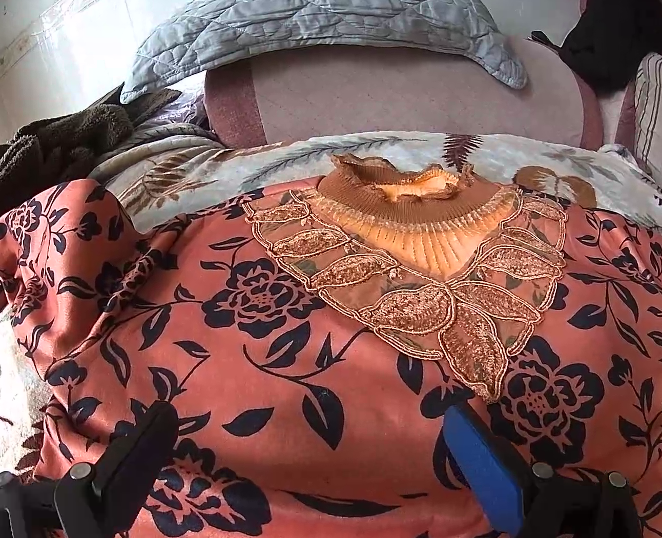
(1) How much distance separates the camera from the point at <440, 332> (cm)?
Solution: 15.6 centimetres
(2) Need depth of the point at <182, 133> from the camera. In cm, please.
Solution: 46.1 centimetres
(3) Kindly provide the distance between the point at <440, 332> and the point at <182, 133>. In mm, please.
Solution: 509 millimetres
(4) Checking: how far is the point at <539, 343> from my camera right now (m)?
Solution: 0.144 metres
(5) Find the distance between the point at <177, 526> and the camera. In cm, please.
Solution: 8.4 centimetres
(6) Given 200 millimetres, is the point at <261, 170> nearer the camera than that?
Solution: no
